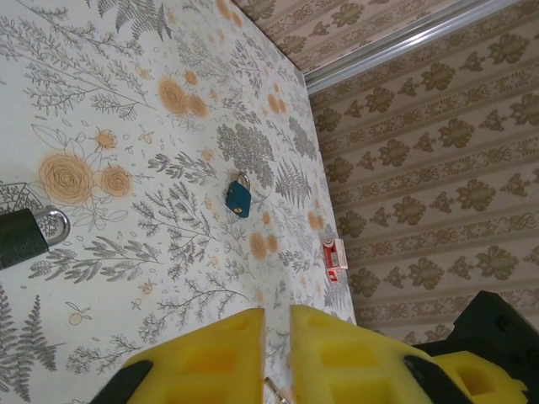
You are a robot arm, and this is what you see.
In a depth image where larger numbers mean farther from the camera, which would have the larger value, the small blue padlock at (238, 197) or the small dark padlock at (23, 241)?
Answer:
the small blue padlock
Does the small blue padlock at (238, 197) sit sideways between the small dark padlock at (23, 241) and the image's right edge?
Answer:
yes
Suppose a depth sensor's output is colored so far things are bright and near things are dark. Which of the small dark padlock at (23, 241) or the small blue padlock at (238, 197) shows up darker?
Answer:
the small dark padlock
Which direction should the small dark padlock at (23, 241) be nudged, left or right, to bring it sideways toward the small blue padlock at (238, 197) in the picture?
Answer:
right
